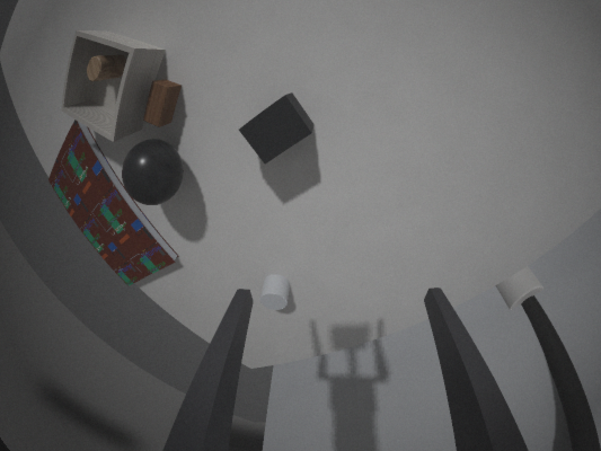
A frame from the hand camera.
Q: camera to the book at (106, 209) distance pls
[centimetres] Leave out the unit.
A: 27.3
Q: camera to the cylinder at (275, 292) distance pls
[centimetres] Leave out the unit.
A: 29.2
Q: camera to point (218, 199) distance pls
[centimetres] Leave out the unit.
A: 26.3
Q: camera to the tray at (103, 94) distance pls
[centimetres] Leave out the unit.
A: 19.5
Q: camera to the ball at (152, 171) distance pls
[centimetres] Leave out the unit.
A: 18.7
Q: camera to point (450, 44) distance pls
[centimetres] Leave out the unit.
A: 14.8
